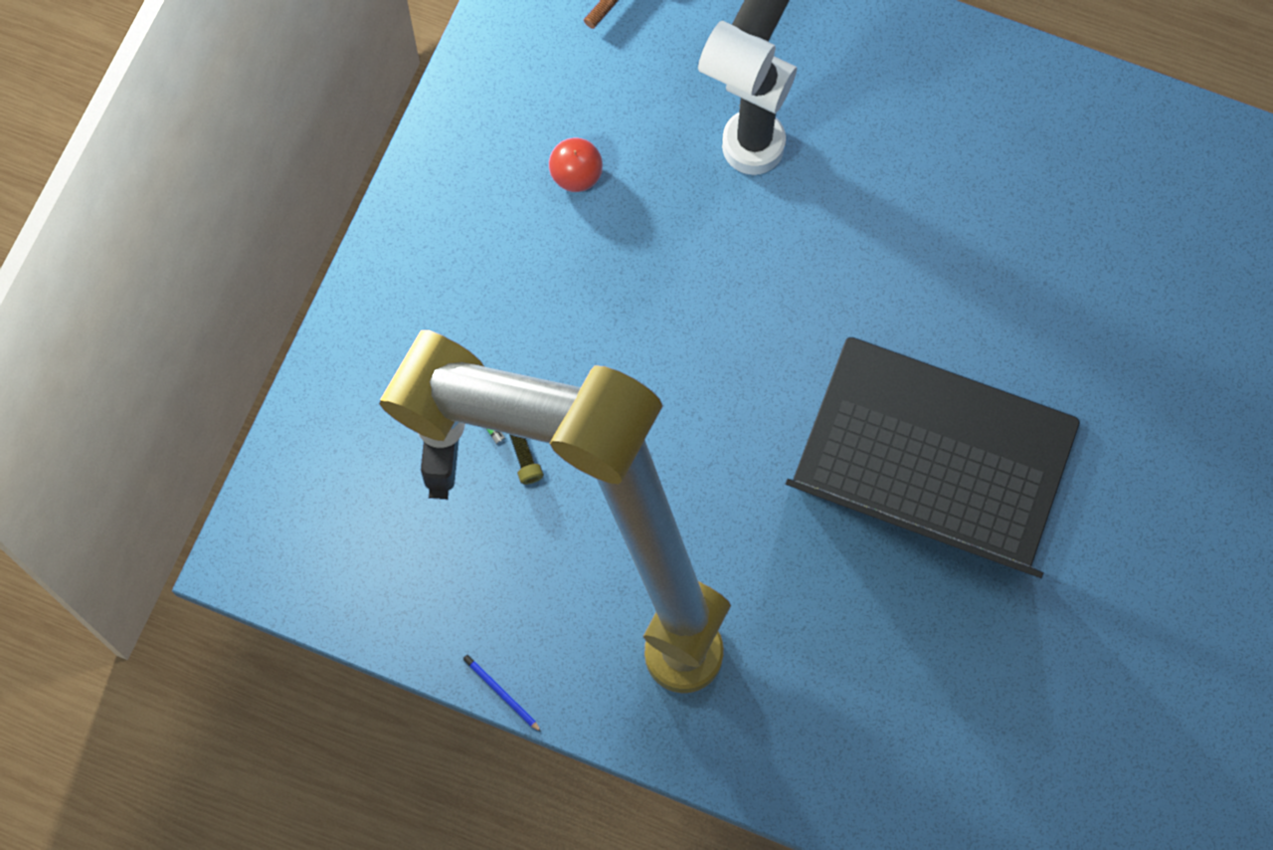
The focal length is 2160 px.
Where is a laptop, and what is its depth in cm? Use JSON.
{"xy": [937, 454], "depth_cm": 268.4}
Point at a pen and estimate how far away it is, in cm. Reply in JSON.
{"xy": [500, 692], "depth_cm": 259.4}
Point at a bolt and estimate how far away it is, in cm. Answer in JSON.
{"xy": [526, 462], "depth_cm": 266.8}
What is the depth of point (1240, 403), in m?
2.72
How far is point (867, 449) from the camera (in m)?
2.69
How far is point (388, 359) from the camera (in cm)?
273.5
